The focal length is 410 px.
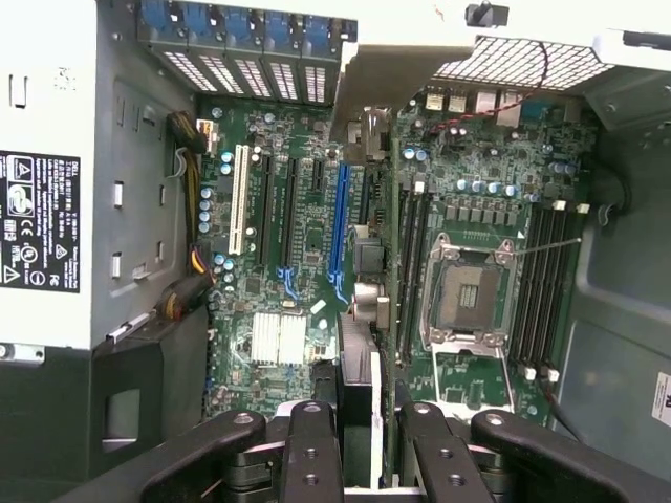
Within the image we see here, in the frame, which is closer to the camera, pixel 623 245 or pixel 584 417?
pixel 623 245

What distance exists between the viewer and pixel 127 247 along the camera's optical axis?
0.767 feet

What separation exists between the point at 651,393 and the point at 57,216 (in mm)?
363

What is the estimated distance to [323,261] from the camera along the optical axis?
1.131 ft

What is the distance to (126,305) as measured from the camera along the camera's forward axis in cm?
23.8

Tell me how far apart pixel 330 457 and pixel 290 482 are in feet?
0.037

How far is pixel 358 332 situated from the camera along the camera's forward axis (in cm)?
14.1

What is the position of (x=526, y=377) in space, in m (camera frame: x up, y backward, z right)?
(-0.102, -0.345, 0.162)

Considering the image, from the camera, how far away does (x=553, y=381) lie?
14.14 inches

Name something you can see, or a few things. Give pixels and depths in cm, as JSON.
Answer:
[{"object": "gpu", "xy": [359, 378], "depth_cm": 11.7}, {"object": "motherboard", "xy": [303, 231], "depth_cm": 34.1}, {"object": "CPU socket", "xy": [467, 299], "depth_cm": 35.2}]

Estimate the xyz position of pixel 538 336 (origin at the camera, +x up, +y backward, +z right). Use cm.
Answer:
(-7.0, -35.6, 17.7)

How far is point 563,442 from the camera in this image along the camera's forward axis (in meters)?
0.091

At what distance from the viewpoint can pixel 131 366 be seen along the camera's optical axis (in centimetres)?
22.0

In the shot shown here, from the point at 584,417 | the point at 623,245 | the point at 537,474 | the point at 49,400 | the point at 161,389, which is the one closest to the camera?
the point at 537,474

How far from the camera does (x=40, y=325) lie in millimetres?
199

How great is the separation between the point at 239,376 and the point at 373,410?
264mm

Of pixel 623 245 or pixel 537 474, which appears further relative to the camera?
pixel 623 245

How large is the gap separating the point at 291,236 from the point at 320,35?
16.5 centimetres
